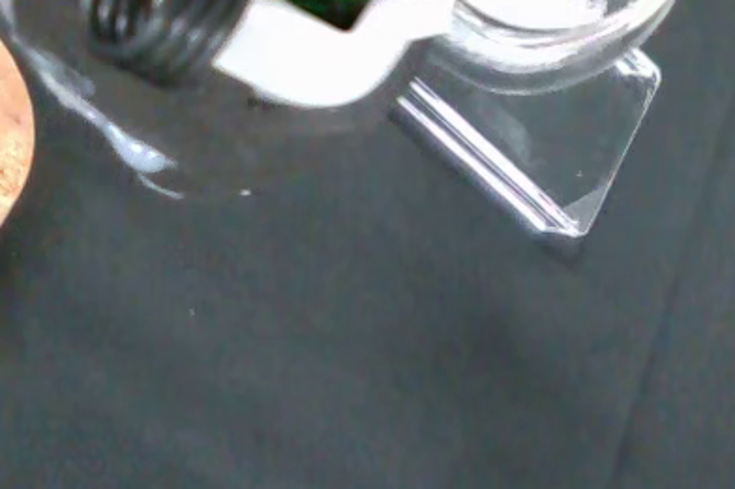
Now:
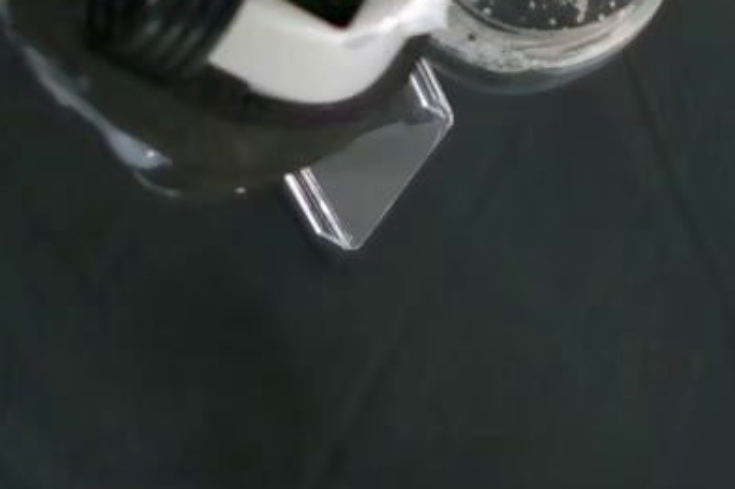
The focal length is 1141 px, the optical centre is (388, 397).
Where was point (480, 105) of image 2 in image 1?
[687, 56]
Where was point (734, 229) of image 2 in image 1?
out of view
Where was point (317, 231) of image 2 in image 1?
[541, 228]
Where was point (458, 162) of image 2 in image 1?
[677, 119]
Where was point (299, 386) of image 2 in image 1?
[562, 388]
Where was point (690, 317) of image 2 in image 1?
out of view
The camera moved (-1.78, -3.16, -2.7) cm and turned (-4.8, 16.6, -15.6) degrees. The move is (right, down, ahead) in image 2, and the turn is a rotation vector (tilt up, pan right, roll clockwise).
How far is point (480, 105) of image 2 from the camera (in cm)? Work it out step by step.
In image 1: (687, 56)
Lens distortion: small
With the camera's turn undone = (687, 56) rotated by (4.8, -16.6, 15.6) degrees = (448, 15)
Disparity in y = 15 - 105 = -90 px
Pixels from centre = 15 - 397 = -382 px
Depth = (focal length * move down - pixels from centre * move ahead) / disparity = (1141 * (-3.16) - (-382) * (-2.7)) / (-90) = (-3605.56 - 1031.4) / (-90) = -4636.96 / (-90) = 51.5 cm
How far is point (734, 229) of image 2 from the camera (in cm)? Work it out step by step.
In image 1: out of view, so can't triangulate
Estimated depth ≈ 71.5 cm
